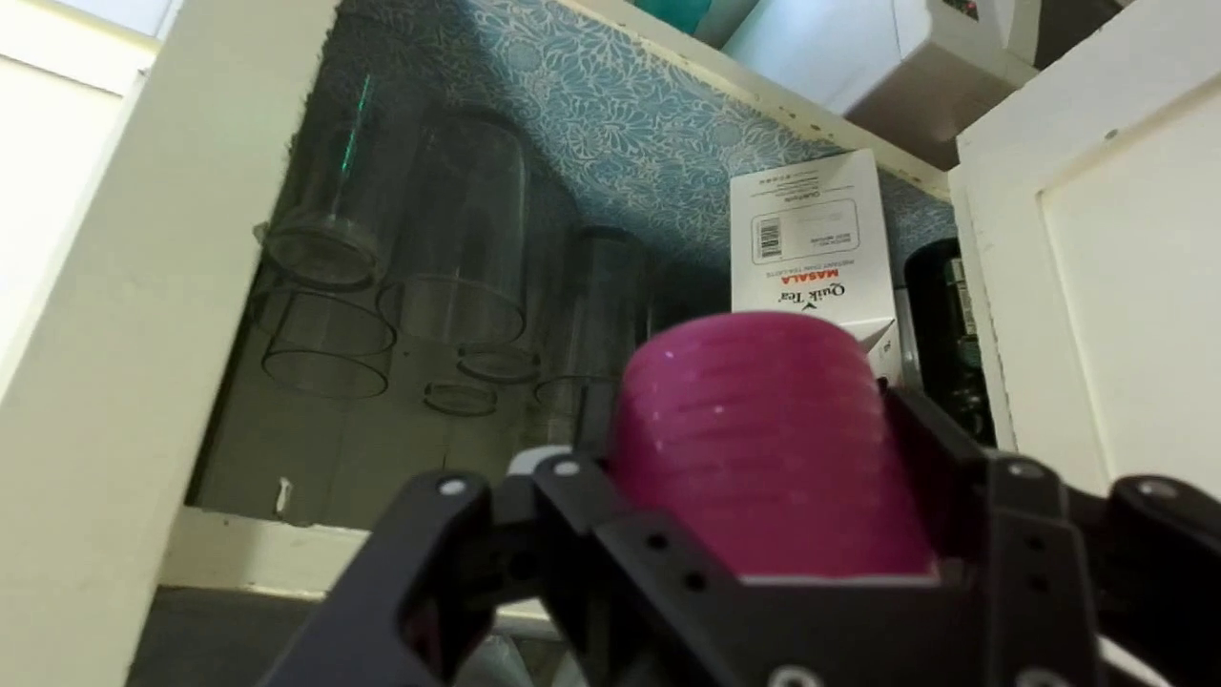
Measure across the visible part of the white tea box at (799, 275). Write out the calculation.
True size: about 9.4 cm
Endpoints: (732, 284), (889, 265)
Apparent size = sqrt((889 - 732)^2 + (284 - 265)^2) = 158 px
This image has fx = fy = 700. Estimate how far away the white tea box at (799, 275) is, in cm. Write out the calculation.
Distance = focal length * true size / apparent size = 700 * 9.4 / 158 = 41.6 cm
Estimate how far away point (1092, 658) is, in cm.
7.2
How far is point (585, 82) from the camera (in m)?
0.415
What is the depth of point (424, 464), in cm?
52.4
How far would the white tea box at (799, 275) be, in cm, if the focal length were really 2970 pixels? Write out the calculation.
Distance = focal length * true size / apparent size = 2970 * 9.4 / 158 = 176.7 cm
